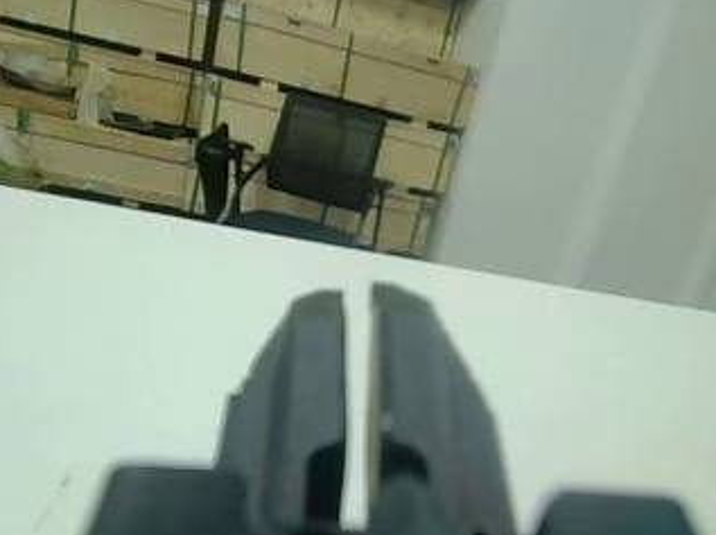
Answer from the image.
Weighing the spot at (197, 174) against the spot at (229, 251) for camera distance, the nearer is the spot at (229, 251).
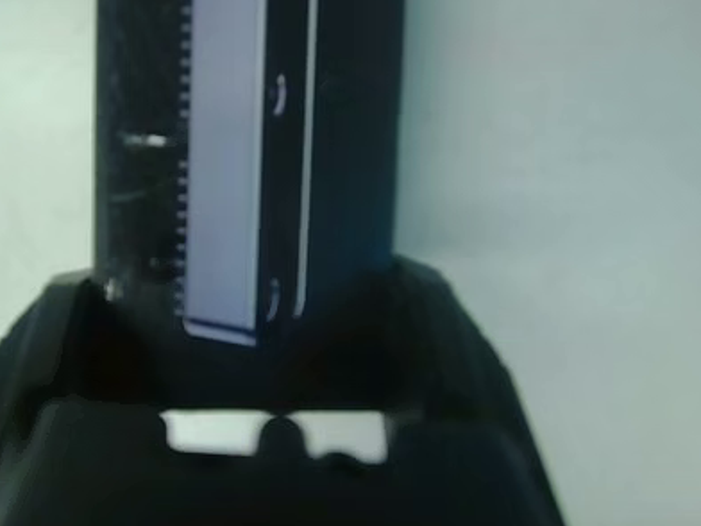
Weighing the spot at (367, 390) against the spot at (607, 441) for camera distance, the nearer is the spot at (367, 390).
